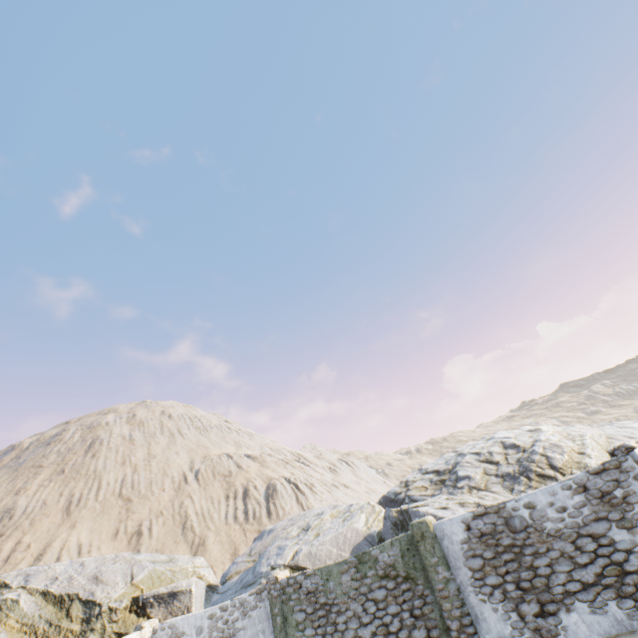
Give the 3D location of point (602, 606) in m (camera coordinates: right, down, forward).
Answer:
(6.56, 6.65, 7.38)

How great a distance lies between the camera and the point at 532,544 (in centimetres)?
841

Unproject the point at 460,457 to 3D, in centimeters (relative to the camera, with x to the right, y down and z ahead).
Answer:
(895, 876, 2023)

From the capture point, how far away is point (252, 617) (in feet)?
38.8

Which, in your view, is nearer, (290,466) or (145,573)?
(145,573)

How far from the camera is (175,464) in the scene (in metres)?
54.2

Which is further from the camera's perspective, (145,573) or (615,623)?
(145,573)

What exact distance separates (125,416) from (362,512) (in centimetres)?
7329

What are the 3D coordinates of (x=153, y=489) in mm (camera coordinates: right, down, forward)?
(-23788, 24502, 45719)

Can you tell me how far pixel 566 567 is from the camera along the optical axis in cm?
793

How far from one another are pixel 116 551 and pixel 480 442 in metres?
38.4

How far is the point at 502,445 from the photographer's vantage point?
18281mm

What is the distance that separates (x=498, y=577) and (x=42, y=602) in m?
19.6

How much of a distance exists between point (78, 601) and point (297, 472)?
3967 cm

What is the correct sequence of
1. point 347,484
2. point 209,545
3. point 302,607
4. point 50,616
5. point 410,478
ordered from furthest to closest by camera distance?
point 347,484
point 209,545
point 410,478
point 50,616
point 302,607

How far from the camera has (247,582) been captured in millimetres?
14305

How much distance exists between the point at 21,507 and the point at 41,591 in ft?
123

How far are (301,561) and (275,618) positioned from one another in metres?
2.29

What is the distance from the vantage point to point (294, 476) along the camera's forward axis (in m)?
49.2

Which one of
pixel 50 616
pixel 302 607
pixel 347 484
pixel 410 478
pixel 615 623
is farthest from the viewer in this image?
pixel 347 484

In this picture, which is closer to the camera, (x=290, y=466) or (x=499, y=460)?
(x=499, y=460)

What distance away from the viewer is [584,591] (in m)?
7.62

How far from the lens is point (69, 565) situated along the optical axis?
55.2ft
